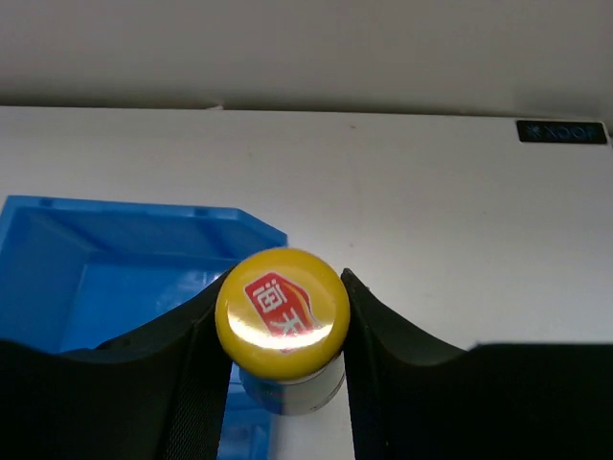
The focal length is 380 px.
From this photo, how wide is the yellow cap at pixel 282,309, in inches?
about 1.3in

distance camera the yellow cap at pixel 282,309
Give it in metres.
about 0.092m

